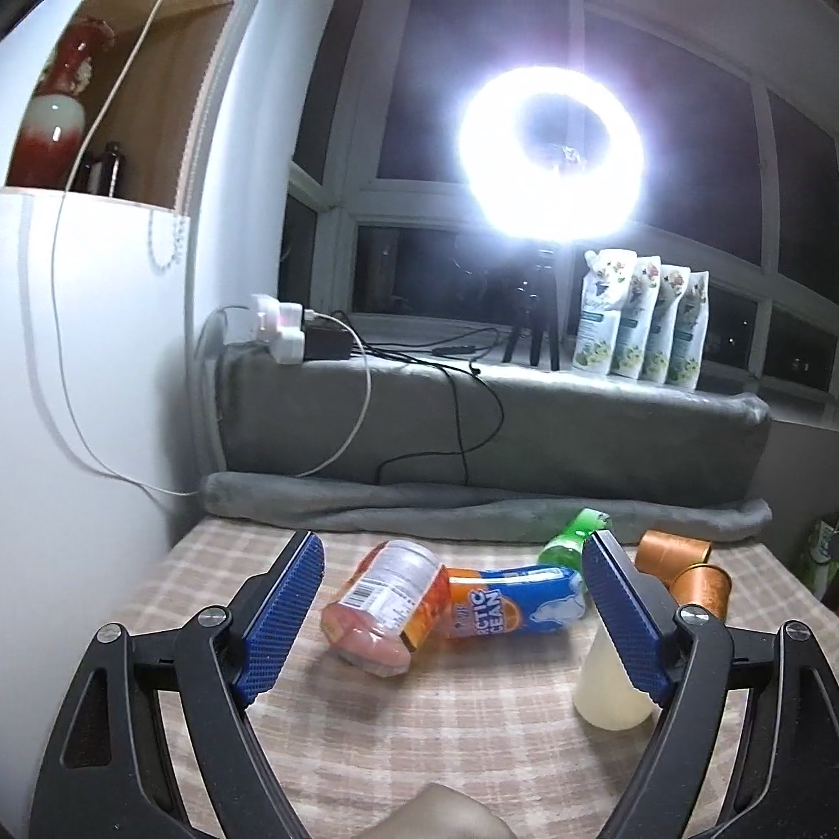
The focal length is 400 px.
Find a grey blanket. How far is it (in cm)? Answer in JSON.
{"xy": [423, 511], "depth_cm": 46.9}
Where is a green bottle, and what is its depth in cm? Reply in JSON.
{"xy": [563, 552], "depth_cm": 36.9}
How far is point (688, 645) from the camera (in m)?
0.064
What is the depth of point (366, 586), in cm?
27.2
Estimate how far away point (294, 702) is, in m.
0.227
